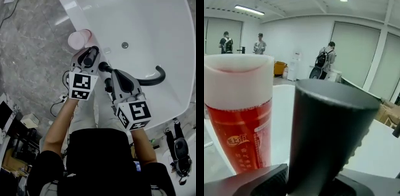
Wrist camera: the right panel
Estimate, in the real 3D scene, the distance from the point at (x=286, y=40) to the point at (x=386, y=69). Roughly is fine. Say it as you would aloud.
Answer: Four hundred five centimetres.
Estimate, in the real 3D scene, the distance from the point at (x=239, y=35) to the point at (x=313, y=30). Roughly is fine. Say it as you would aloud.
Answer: Three hundred seventy-six centimetres.
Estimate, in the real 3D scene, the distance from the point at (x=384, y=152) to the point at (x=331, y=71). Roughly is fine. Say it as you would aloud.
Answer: Two hundred eighty-six centimetres.
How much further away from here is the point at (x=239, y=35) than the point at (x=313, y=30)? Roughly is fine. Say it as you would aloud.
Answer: Seventy-six centimetres.
